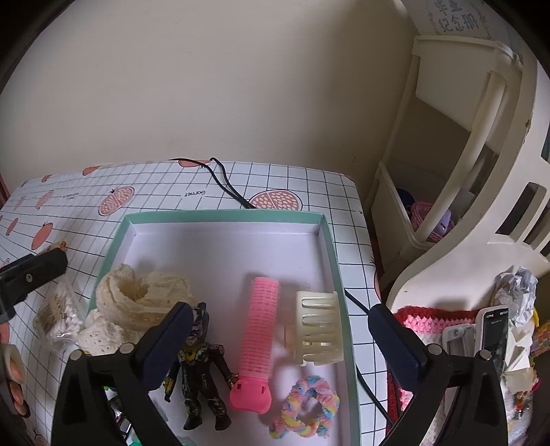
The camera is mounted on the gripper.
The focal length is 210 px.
Question: what depth is the surface at x=145, y=221 at
Answer: Approximately 20.8 cm.

Question: Compute the depth of the surface at x=383, y=208 in camera coordinates.
Answer: Approximately 34.9 cm.

Question: Hey, which is nearer the camera, the surface at x=139, y=394 or the surface at x=298, y=214?
Answer: The surface at x=139, y=394.

Question: Which is closer to the camera if you compare the surface at x=387, y=137 and the surface at x=230, y=376?
Answer: The surface at x=230, y=376.

